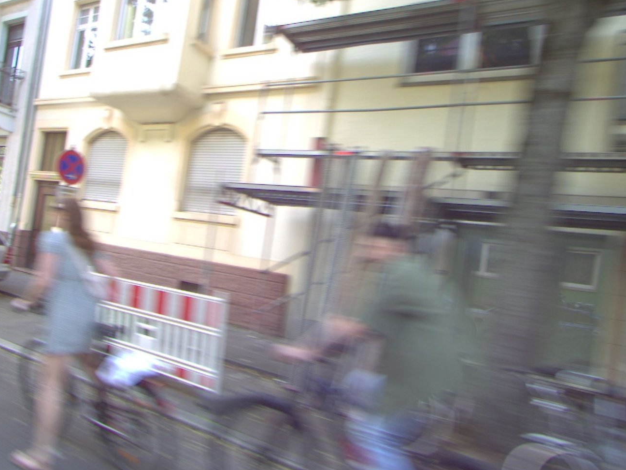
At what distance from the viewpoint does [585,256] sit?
659cm

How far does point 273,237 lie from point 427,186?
3840mm

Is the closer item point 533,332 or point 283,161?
point 533,332

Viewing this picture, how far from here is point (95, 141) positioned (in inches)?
465

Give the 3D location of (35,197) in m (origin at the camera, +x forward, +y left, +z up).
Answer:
(12.83, 7.67, 0.99)

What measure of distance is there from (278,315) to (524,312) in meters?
4.99

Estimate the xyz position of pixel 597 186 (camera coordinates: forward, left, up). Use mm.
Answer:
(6476, -3718, 608)

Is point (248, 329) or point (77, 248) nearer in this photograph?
point (77, 248)

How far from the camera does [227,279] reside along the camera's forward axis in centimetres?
902

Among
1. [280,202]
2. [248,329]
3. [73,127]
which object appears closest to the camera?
[280,202]

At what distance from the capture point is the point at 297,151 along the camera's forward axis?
24.8ft

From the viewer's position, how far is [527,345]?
4086 mm

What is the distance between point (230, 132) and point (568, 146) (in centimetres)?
695

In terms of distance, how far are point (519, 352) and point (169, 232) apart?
7.68m

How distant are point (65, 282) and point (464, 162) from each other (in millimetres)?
5130

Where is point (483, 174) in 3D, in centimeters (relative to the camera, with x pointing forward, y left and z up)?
(715, -249, 85)

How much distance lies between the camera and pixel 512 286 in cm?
415

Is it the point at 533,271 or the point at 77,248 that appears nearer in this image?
the point at 77,248

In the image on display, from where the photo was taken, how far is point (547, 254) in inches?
161

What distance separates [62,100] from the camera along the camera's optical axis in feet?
40.0

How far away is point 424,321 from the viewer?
7.85 ft

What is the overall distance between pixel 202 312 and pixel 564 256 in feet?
16.4

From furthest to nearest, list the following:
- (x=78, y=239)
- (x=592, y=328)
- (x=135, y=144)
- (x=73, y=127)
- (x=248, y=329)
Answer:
(x=73, y=127) > (x=135, y=144) > (x=248, y=329) > (x=592, y=328) > (x=78, y=239)
